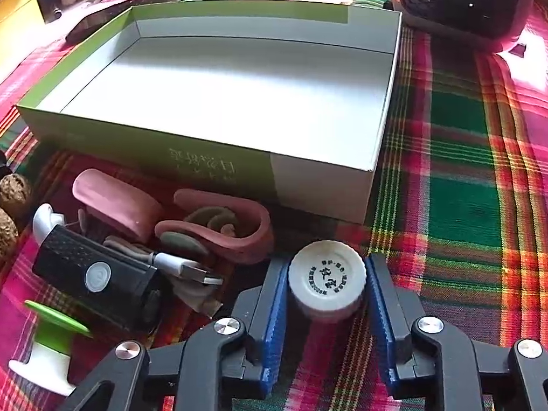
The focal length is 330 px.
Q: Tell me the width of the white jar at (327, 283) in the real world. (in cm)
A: 2.7cm
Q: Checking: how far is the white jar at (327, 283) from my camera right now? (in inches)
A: 4.2in
